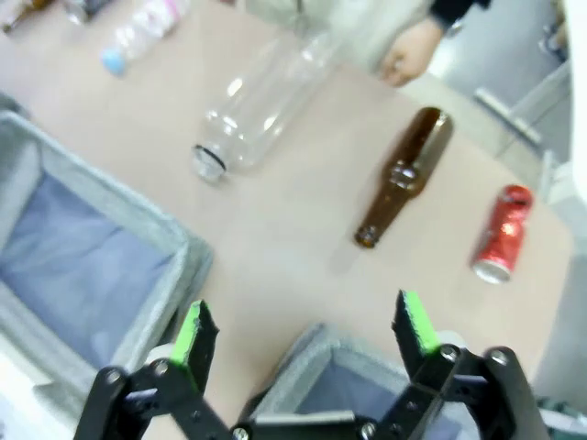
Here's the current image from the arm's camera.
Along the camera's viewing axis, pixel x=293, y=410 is 30.8 cm out.
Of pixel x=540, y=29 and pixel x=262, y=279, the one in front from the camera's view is pixel x=262, y=279.
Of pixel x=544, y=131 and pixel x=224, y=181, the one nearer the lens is pixel x=224, y=181.
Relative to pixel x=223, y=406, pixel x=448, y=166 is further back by 10.0 cm.
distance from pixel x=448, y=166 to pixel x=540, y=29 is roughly 291.1 cm
